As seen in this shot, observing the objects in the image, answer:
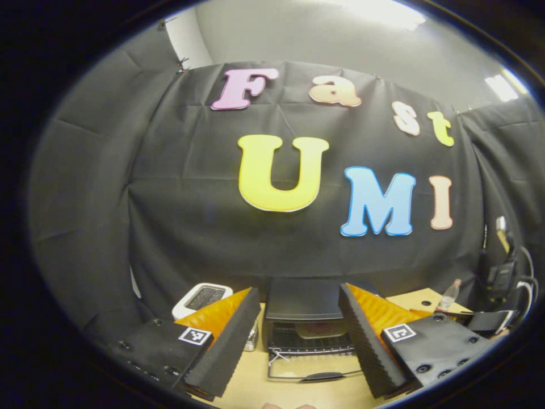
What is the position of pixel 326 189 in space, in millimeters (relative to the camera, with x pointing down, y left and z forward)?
(-67, -208, 675)

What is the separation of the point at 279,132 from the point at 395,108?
66.0cm

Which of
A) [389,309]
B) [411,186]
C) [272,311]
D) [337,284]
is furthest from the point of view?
[411,186]

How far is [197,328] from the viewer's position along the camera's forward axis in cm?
7.4

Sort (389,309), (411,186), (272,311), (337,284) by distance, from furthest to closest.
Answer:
(411,186) → (337,284) → (272,311) → (389,309)

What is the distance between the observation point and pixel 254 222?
68.4 cm

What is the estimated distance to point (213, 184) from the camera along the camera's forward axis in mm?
690

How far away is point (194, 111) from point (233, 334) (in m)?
0.93

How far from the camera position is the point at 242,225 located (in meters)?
0.69

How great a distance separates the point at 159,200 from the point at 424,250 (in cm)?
126.8

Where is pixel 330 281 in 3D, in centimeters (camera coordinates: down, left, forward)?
(29.8, -18.9, 54.2)

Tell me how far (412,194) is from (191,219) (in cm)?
97.6

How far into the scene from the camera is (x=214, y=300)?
45.7 centimetres

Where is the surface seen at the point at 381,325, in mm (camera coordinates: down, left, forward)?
(76, -57, 64)

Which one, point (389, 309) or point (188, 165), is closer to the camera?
point (389, 309)

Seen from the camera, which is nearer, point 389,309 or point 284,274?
point 389,309

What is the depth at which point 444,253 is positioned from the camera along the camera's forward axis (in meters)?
0.61

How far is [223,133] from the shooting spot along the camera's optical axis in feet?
2.30

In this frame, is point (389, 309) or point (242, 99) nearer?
point (389, 309)

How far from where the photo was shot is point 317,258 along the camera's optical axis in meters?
0.67

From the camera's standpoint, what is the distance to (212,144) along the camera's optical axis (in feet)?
2.29

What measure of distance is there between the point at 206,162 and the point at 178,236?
1.203 feet

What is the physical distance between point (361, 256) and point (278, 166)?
1.787ft
